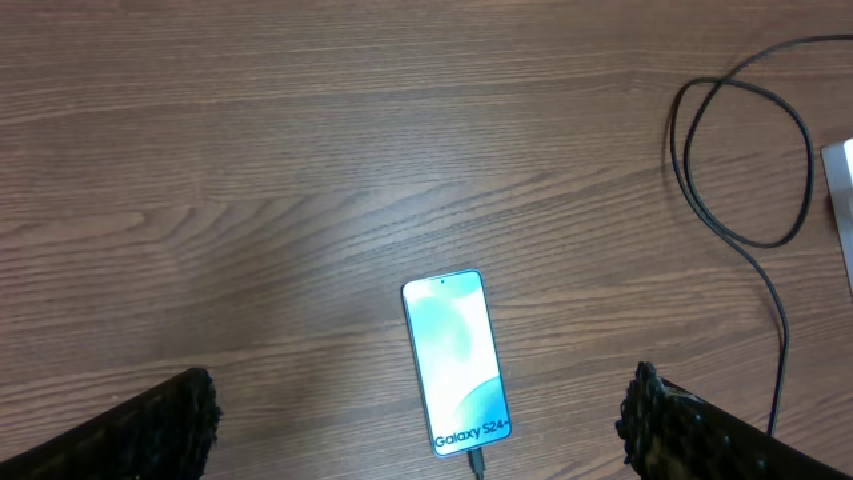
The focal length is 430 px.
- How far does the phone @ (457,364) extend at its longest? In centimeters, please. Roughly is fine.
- close to 16 cm
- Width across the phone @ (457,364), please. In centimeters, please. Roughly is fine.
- My estimate is 7 cm.
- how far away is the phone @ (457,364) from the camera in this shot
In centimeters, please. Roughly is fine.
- Estimated at 39 cm.
